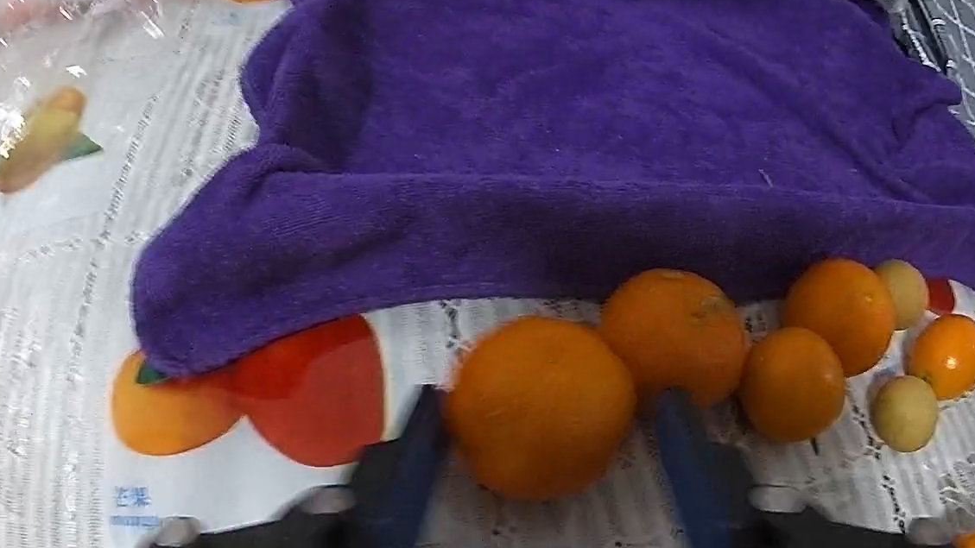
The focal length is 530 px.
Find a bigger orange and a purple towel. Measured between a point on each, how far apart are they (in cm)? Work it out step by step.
Bigger orange: pixel (542, 402), depth: about 10.4 cm
Purple towel: pixel (480, 110), depth: about 20.0 cm
Difference across the image: about 9.1 cm
Depth difference = 20.0 - 10.4 = 9.6 cm
Straight-line distance = sqrt(difference across the image^2 + depth difference^2) = sqrt(9.1^2 + 9.6^2) = 13.2 cm
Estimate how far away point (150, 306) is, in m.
0.114
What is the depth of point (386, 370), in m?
0.138
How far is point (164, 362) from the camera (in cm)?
11.5
